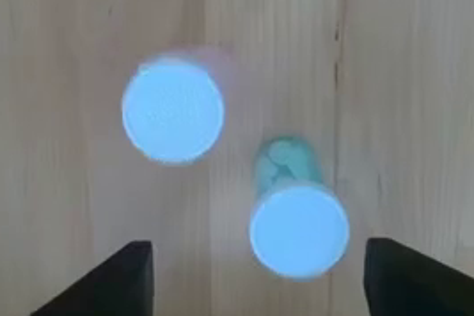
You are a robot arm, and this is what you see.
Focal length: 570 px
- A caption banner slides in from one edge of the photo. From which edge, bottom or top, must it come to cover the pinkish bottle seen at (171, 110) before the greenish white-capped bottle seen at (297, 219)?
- top
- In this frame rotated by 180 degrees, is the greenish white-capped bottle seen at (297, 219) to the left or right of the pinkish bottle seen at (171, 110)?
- left
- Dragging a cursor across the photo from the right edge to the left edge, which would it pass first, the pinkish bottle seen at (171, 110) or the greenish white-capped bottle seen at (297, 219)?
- the greenish white-capped bottle
